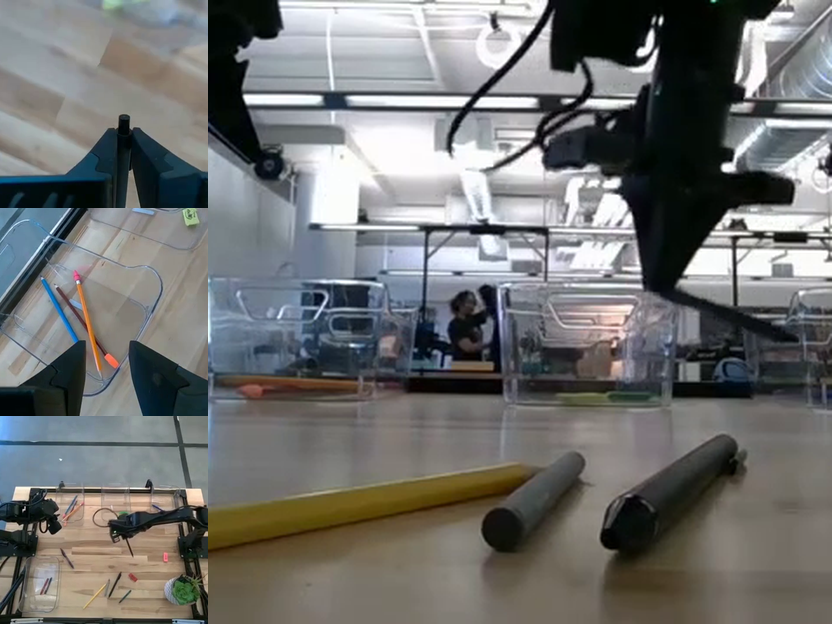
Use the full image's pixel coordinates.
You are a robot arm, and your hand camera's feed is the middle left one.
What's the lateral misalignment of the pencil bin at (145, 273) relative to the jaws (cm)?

The left/right gap between the gripper fingers and the pencil bin at (145, 273) measures 8.3 cm to the right.

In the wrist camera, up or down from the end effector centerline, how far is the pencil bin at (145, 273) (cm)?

In the gripper's frame, the pencil bin at (145, 273)'s up/down displacement from the approach line is 1.0 cm up.

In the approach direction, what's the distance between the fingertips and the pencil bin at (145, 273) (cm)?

The approach depth from the fingertips to the pencil bin at (145, 273) is about 25.4 cm.

